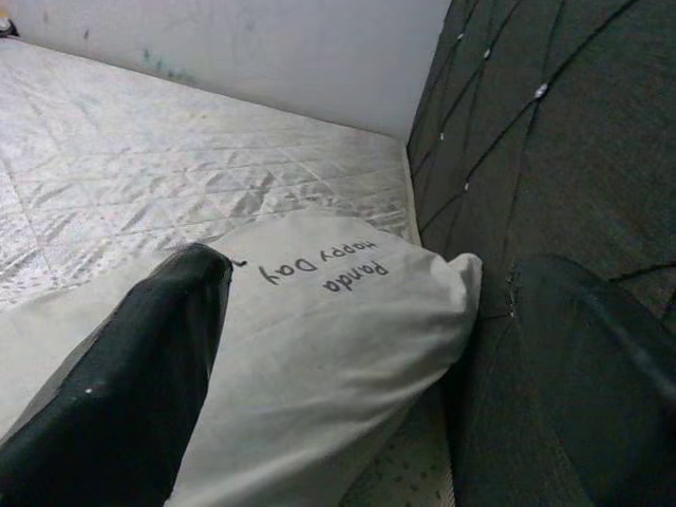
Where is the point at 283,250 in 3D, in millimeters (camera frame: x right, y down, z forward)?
(-59, 2, 469)

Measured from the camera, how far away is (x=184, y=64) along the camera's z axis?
1.320m

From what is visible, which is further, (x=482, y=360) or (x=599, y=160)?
(x=482, y=360)

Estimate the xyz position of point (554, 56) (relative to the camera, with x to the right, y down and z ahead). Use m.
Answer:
(0.237, -0.211, 0.470)

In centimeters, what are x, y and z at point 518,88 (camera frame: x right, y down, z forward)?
(23.0, -20.5, 54.6)

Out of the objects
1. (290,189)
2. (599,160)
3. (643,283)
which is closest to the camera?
(643,283)

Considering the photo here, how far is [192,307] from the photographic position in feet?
0.246

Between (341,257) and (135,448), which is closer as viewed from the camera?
(135,448)

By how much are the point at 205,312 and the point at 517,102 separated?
55.7cm

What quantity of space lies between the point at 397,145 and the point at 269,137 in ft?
1.293

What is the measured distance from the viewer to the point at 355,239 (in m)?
0.512

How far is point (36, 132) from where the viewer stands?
2.901 feet

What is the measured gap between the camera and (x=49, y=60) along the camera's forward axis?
4.077 ft

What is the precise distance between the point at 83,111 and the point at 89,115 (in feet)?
0.100

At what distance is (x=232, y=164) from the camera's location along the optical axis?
966 mm

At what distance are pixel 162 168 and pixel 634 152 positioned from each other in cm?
81.5

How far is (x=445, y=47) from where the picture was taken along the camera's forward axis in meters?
1.078

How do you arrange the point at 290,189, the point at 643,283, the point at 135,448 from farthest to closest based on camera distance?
the point at 290,189 → the point at 643,283 → the point at 135,448

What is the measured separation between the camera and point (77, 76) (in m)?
1.189

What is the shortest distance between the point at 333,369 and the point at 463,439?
0.648ft

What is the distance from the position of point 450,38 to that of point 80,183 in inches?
34.49

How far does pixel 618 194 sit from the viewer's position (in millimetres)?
313

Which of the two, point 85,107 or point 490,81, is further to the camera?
point 85,107
